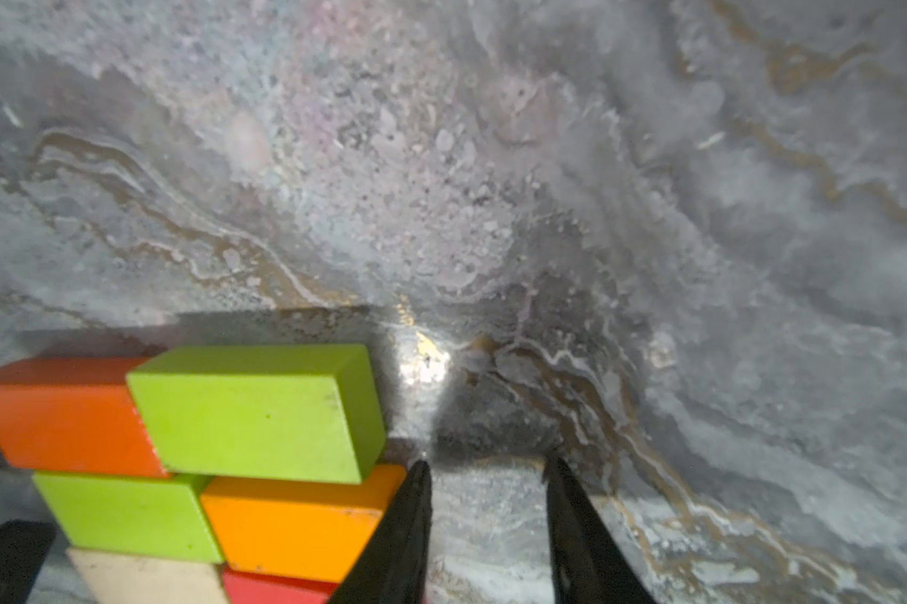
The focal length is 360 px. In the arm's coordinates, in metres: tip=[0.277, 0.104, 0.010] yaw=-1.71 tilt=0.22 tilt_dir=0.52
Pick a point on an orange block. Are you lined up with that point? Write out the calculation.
Orange block: at (294, 518)
Where the gripper would land: (495, 470)
Gap right in the image ≈ -0.053 m
Gap up in the image ≈ -0.010 m
Image right, in the arm's axes = (cos(yaw), sin(yaw)) = (cos(-1.71), sin(-1.71)) = (-0.139, -0.990)
Image up, in the arm's axes = (-sin(yaw), cos(yaw)) = (0.990, -0.139)
Move = gap right * image right + gap up * image up = -0.053 * (-0.139, -0.990) + (-0.010) * (0.990, -0.139) = (-0.003, 0.054) m
Goal = tip + move = (0.277, 0.104) + (-0.003, 0.054) = (0.274, 0.158) m
Distance to move = sqrt((-0.003)^2 + 0.054^2) = 0.054 m
Lined up (within 0.02 m)? 0.054 >= 0.02, so no
